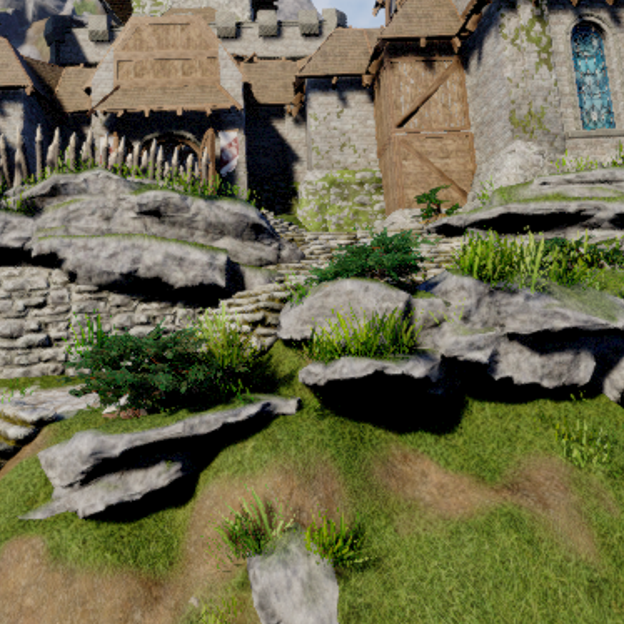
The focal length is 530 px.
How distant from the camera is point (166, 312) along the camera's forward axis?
13.9m

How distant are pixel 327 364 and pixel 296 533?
2101 mm

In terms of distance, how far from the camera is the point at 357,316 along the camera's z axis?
26.4 ft

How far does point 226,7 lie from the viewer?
41.6m

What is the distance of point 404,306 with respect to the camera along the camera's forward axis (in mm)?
8138

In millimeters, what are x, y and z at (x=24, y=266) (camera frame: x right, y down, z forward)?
(-7398, -1236, 13615)

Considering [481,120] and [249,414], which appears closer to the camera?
[249,414]

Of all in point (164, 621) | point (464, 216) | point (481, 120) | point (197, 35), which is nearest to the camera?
point (164, 621)

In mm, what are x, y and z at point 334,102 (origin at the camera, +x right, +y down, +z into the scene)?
(981, -9153, 22167)

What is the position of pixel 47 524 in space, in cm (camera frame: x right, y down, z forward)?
(-330, 259, 709)

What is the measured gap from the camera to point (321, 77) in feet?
71.8

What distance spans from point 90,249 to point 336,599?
987 centimetres

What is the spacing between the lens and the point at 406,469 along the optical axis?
788 cm

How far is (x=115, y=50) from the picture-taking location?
21.5 m

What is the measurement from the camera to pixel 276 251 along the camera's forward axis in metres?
15.1

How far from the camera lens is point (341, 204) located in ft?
71.0

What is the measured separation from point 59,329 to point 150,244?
3.01 metres

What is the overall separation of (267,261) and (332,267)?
6.73 metres

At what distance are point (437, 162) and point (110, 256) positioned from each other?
40.4ft

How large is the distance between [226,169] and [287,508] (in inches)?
674

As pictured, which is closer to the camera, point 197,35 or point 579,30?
point 579,30

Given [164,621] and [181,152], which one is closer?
[164,621]

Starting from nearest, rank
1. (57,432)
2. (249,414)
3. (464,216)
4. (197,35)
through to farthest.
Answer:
1. (249,414)
2. (57,432)
3. (464,216)
4. (197,35)
